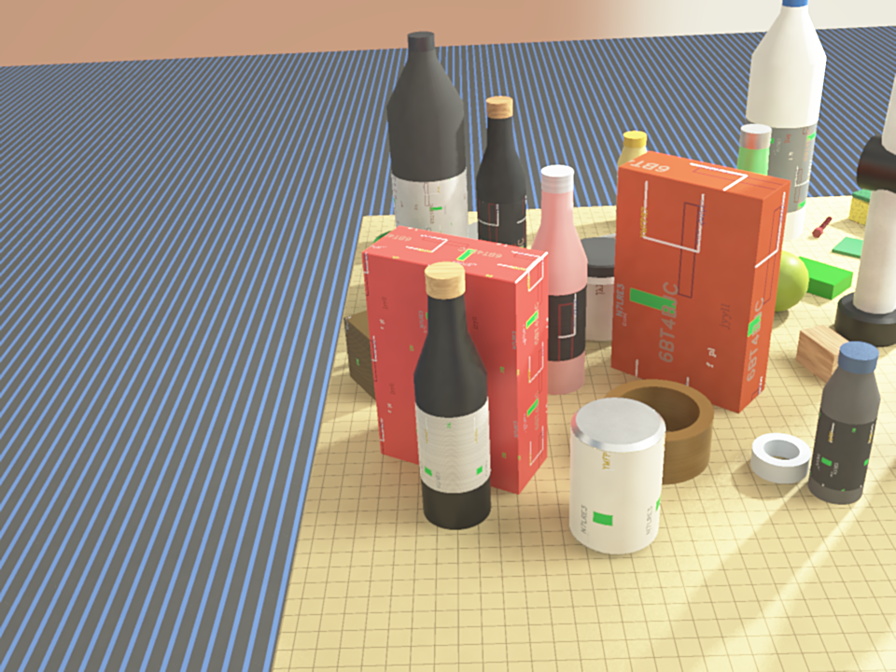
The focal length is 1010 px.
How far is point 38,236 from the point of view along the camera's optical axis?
11.317ft

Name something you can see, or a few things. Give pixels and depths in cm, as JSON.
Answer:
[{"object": "bottle", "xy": [452, 409], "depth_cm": 80.1}]

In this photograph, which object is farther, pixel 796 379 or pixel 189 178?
pixel 189 178

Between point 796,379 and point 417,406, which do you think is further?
point 796,379

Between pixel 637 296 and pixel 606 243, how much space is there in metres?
0.130

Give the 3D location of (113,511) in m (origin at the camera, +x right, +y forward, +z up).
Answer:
(-0.704, 2.127, -0.368)

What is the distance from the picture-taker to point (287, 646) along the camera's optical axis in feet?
2.478

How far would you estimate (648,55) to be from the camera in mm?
5165

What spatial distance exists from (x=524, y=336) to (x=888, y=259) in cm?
46.0

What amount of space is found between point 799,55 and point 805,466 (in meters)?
0.571

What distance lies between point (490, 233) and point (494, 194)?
0.051m

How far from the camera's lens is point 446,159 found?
1146mm

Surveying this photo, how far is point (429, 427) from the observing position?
81.7 cm

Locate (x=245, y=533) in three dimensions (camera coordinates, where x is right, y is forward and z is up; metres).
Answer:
(-0.409, 2.044, -0.399)

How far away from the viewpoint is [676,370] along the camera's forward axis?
3.351ft

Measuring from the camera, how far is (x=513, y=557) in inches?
32.61

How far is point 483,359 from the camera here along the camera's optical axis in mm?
846

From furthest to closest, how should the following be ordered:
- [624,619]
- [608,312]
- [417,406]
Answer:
[608,312] → [417,406] → [624,619]
